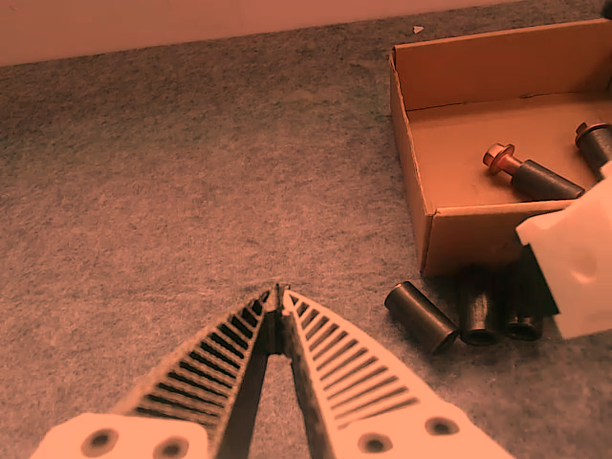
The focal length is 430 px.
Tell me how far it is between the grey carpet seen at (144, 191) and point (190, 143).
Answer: The direct distance between the grey carpet seen at (144, 191) and point (190, 143) works out to 54 mm.
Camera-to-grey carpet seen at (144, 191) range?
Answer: Measured from the camera, the grey carpet seen at (144, 191) is 311 mm away.
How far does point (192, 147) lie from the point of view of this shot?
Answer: The z-distance from the camera to point (192, 147) is 336 mm.
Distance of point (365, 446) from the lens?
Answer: Seen from the camera, point (365, 446) lies at a depth of 73 mm.
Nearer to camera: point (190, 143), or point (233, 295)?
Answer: Between point (233, 295) and point (190, 143), the nearer to the camera turns out to be point (233, 295).
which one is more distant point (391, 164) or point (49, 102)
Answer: Between point (391, 164) and point (49, 102), the object deeper in the scene is point (49, 102).
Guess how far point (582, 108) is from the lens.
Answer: The depth of point (582, 108) is 295 mm.
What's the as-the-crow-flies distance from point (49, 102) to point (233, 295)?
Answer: The segment joining point (49, 102) and point (233, 295) has a length of 307 mm.
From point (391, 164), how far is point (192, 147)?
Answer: Measured point to point, point (391, 164) and point (192, 147) are 154 mm apart.
